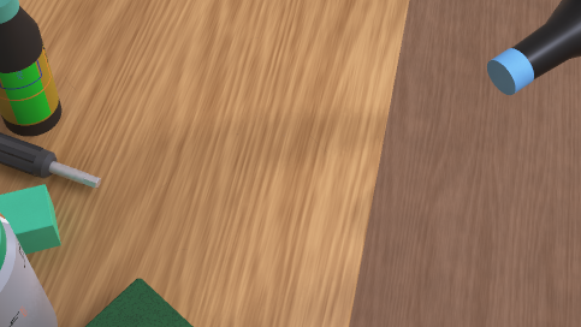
the bottle located at (x=12, y=58) range from camera: 452mm
the spot at (x=451, y=285) distance from viewpoint: 1437mm
the spot at (x=401, y=124) depth estimate: 1637mm
the spot at (x=521, y=84) distance from lens: 511mm
the spot at (x=0, y=253) depth from viewpoint: 328mm
further back: the spot at (x=19, y=285) or the spot at (x=546, y=57): the spot at (x=546, y=57)
range to the spot at (x=4, y=45): 445mm
the bottle located at (x=12, y=58) / the spot at (x=546, y=57) distance: 372mm
